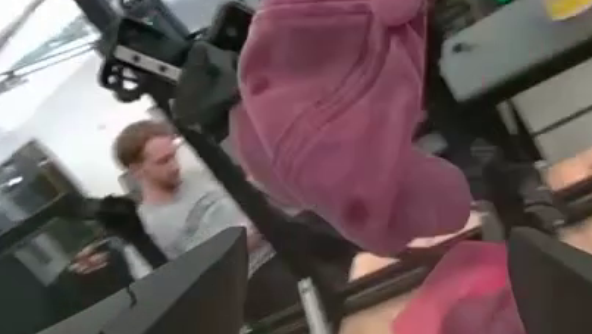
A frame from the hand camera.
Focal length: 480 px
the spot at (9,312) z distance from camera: 86 inches
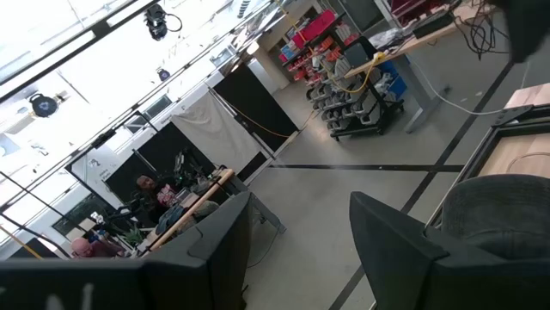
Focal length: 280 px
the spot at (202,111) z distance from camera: 175 inches
